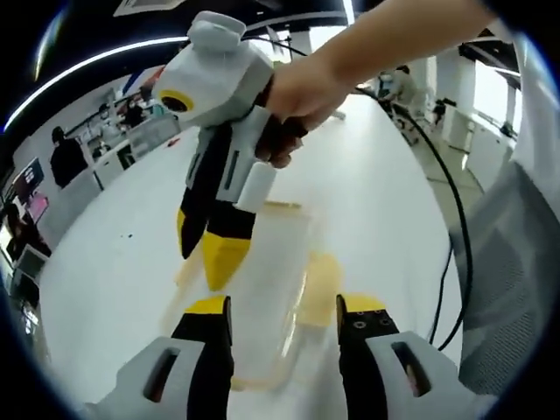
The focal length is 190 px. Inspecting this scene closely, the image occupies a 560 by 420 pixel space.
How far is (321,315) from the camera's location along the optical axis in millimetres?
171

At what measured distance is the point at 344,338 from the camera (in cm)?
6.8

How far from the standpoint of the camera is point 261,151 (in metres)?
0.122

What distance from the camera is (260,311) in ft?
0.596

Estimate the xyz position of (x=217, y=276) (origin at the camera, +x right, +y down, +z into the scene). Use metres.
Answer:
(-0.049, 0.047, 0.123)

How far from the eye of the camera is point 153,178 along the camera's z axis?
48.7 centimetres

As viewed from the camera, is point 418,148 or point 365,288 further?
point 418,148

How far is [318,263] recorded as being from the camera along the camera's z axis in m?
0.220

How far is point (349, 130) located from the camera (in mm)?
574

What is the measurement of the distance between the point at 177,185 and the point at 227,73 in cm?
41.8

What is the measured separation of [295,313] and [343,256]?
3.70 inches

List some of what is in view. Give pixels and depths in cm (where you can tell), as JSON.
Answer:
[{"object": "yellow latch", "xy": [319, 284], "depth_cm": 19.9}, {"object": "clear plastic food container", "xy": [267, 289]}]

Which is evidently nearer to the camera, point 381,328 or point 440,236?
point 381,328

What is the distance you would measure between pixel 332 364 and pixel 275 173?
18.0cm

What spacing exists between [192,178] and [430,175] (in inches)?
93.64

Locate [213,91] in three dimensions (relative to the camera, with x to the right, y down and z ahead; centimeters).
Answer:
(-4.2, -7.0, 8.7)

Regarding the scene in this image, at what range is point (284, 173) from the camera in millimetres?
389

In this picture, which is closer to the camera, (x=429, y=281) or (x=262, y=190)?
(x=262, y=190)
